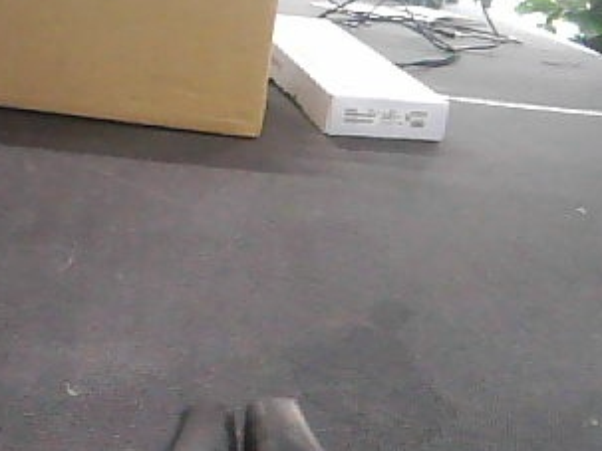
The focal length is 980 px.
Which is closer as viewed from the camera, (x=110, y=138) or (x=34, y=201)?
(x=34, y=201)

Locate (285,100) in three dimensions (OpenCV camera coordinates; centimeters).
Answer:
(-1.9, -15.3, 119.5)

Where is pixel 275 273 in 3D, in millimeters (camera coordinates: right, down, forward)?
(-17, 32, 662)

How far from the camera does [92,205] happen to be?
738 mm

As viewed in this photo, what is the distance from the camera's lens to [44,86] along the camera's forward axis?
37.73 inches

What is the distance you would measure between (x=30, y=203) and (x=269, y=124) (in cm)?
38.9

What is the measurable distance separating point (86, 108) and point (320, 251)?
14.44 inches

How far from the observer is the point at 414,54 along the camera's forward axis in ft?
5.51

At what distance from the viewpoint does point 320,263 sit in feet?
2.28

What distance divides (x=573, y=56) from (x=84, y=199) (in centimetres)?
135.7

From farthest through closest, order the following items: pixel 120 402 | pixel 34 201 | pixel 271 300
pixel 34 201
pixel 271 300
pixel 120 402

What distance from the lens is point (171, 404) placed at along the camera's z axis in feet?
1.58

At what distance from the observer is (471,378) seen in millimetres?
555

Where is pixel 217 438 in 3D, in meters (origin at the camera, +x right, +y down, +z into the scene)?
(-0.009, 0.023, 0.104)

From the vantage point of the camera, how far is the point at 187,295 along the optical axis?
609 mm

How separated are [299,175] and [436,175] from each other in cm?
14.7

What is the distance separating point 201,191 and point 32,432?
39.1 cm

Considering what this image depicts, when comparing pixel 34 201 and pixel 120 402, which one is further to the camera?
pixel 34 201

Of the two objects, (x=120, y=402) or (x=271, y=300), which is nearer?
(x=120, y=402)

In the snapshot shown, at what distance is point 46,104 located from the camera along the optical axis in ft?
3.17

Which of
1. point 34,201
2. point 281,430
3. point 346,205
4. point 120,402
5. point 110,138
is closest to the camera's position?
point 281,430

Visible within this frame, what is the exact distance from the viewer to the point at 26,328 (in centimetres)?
53.5

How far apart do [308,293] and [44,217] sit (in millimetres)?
206
